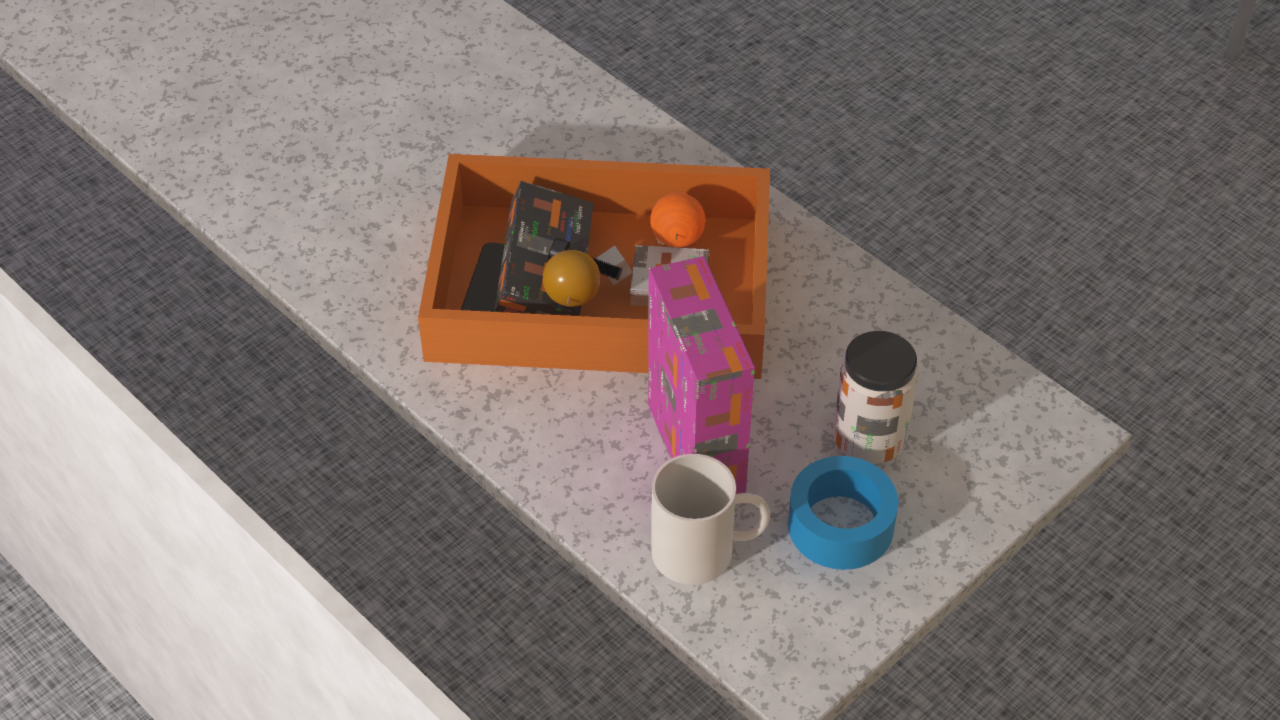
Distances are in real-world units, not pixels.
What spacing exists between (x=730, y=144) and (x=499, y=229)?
51.36 inches

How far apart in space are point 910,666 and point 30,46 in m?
1.498

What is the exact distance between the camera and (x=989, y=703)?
110.55 inches

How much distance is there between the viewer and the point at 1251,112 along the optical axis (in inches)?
142.52

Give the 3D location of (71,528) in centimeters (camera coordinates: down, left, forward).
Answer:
(21.5, 72.4, 248.4)

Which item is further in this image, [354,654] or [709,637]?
[709,637]

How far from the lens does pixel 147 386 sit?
319.2cm

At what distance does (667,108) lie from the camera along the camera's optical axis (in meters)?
3.627

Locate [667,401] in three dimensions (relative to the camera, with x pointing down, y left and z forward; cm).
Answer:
(4.4, -2.9, 204.9)

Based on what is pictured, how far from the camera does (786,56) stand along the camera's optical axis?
146.54 inches

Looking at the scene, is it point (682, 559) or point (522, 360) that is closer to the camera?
point (682, 559)

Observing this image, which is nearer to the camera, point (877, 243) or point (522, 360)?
point (522, 360)

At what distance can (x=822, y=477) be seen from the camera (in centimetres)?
203.8

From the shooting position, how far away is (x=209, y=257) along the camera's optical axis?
11.090ft

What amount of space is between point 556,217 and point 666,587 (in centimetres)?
49.7

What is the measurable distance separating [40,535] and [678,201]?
1.049 meters

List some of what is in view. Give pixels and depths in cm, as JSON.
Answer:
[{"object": "jar", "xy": [875, 396], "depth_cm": 201.0}, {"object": "box", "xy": [533, 245], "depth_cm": 222.9}]

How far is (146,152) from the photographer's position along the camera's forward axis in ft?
7.927
